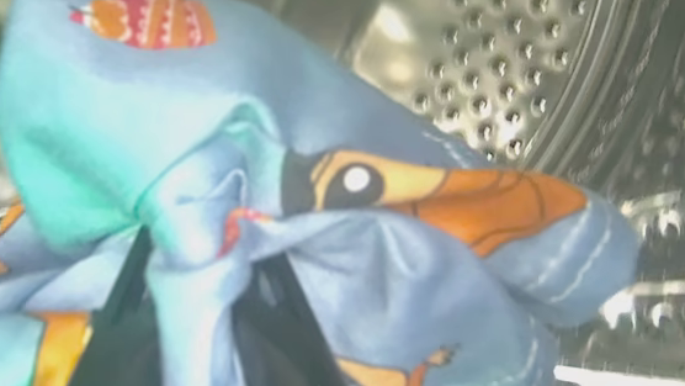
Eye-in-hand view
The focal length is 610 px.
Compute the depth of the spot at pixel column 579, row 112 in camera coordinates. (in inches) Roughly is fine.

~13 inches.

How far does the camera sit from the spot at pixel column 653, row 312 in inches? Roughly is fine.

~12 inches.

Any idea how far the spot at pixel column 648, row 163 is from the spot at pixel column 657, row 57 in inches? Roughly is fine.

~2 inches.

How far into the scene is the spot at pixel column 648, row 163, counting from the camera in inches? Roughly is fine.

~13 inches.

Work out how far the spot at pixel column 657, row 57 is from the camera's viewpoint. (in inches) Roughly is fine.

~12 inches.

